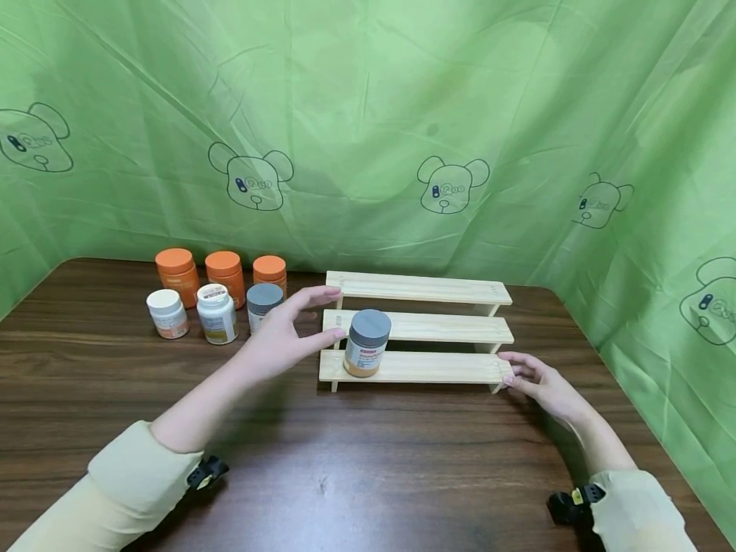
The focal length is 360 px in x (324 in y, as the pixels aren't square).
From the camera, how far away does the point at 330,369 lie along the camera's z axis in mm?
511

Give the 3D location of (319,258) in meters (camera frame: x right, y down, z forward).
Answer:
(-0.093, -0.038, 0.684)

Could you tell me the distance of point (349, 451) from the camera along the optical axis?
1.535ft

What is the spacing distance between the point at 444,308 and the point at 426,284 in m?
0.084

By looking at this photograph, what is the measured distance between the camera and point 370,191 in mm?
571

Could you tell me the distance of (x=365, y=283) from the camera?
0.561m

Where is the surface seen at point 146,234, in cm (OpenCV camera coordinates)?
(-38.3, -7.9, 63.0)

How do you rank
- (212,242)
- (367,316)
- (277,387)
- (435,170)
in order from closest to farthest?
(367,316) < (277,387) < (435,170) < (212,242)

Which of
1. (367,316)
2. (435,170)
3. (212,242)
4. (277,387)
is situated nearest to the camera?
(367,316)

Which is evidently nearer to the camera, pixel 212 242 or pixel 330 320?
pixel 330 320

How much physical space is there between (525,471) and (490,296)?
0.272 metres

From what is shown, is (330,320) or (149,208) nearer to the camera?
(330,320)

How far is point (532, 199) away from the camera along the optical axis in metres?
0.640

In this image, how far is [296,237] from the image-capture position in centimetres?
63.2

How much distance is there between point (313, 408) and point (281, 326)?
199mm

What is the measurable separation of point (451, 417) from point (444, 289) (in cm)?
21.2

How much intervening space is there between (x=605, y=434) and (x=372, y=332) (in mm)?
319

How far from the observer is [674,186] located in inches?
19.87

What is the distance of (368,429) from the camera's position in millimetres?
494

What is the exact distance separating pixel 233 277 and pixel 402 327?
28.6 centimetres

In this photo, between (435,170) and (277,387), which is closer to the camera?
(277,387)

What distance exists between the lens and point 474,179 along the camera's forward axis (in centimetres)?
58.5

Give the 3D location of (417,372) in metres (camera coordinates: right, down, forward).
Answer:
(0.075, 0.160, 0.532)
